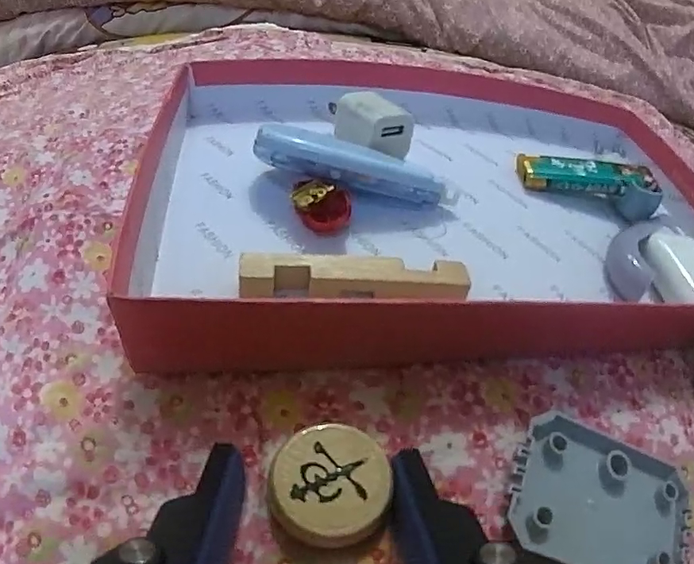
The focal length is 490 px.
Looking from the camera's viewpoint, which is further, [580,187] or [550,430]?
[580,187]

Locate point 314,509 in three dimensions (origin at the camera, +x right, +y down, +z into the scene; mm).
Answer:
(-7, 52, 103)

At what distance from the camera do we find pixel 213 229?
178 mm

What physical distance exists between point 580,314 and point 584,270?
0.224 ft

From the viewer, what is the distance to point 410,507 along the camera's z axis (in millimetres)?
94

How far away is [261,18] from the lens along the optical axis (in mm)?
638

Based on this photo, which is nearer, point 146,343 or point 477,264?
point 146,343

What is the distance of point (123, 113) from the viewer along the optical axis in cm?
26.5

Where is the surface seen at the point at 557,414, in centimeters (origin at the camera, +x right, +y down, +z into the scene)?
(6.3, 3.8, 13.1)

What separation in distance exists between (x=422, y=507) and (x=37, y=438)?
10.5 cm

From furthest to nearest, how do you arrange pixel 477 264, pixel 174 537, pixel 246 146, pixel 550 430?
pixel 246 146
pixel 477 264
pixel 550 430
pixel 174 537

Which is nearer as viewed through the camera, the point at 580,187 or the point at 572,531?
the point at 572,531

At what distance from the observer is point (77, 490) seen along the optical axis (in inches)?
4.13

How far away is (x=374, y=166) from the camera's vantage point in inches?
7.27

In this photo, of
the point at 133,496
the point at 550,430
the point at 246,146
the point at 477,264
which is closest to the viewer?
the point at 133,496

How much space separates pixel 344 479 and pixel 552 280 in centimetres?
12.2

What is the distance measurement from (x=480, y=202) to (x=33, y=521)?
20.8cm

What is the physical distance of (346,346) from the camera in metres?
0.13

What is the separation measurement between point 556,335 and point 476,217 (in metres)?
0.08

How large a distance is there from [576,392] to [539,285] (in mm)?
48

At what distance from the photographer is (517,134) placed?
0.911 ft

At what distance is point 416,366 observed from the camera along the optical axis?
0.481 feet

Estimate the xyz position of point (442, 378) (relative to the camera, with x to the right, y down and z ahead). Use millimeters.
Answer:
(30, 29, 145)
